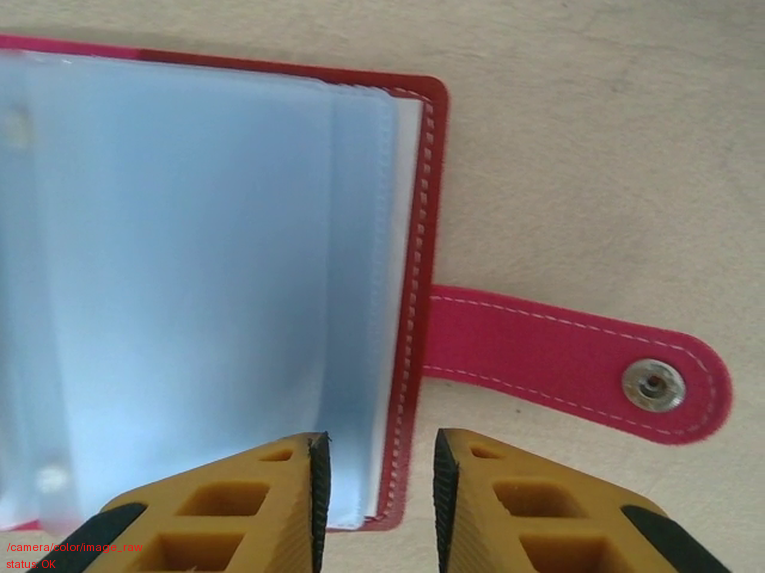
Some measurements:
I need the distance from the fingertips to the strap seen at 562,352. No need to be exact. 5 centimeters
